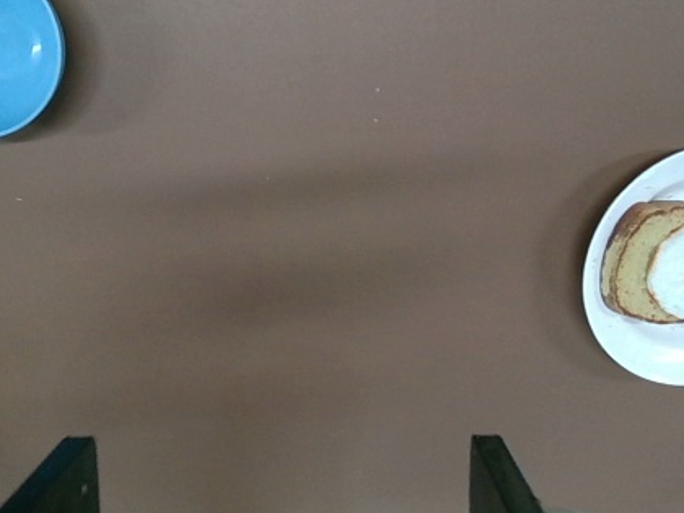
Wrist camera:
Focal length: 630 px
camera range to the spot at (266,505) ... 63 centimeters.
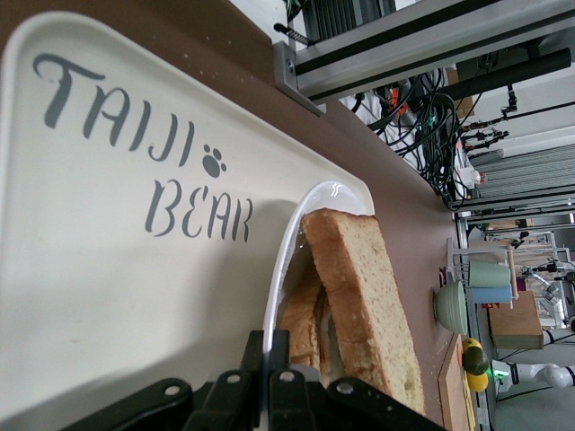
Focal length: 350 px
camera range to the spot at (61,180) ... 14 centimeters.
